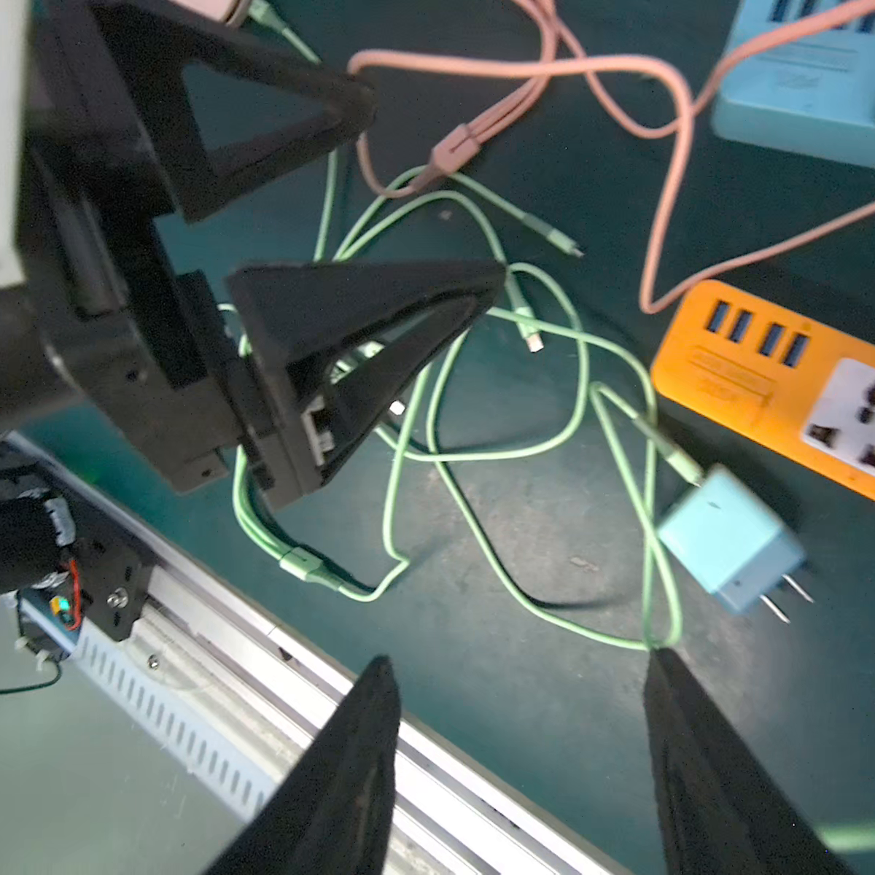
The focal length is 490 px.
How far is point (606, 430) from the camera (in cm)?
24.7
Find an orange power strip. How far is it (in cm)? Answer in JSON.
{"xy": [870, 410], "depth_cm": 18.5}
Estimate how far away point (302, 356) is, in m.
0.114
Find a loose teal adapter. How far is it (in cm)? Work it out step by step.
Position in the image: (730, 537)
Edge pixels: (706, 590), (778, 517)
Size in the image = √((778 − 706)² + (590 − 517)²) = 103 px
Actual size ≈ 4.1 cm
Distance from the camera = focal length × actual size / size in the image = 490 × 4.1 / 103 = 19.5 cm
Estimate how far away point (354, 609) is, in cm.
30.1
